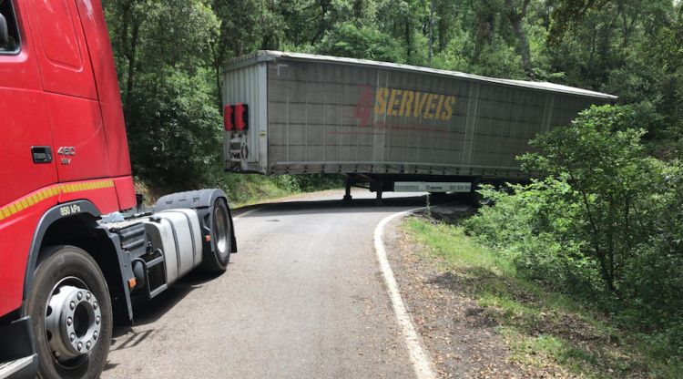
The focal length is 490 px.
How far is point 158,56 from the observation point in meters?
17.2

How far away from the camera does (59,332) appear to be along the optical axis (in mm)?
3316

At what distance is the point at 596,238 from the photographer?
9.47 meters

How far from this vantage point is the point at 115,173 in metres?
4.36

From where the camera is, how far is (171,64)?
63.3ft

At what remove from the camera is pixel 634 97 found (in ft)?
108

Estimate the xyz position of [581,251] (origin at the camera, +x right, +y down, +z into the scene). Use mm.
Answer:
(5103, 1327, 10469)

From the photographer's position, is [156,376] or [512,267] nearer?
[156,376]

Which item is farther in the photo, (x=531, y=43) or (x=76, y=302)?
(x=531, y=43)

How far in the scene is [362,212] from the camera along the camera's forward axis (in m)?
16.2

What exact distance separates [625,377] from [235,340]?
12.0 feet

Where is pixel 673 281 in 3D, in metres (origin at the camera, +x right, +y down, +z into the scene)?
(5.01, 1.39, 7.43)

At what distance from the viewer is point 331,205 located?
720 inches

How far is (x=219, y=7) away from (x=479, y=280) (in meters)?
17.9

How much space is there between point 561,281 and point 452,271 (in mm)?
2950

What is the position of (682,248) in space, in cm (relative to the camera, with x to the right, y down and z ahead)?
(521, 90, 752)

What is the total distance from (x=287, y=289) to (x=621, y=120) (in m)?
6.74

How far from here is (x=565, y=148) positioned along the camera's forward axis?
28.8 feet

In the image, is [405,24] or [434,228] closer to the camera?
[434,228]

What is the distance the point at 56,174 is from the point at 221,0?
762 inches

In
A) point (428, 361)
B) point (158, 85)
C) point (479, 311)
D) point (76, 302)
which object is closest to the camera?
point (76, 302)

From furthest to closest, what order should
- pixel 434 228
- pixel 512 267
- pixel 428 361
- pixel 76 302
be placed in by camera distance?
1. pixel 434 228
2. pixel 512 267
3. pixel 428 361
4. pixel 76 302

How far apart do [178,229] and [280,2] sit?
1069 inches
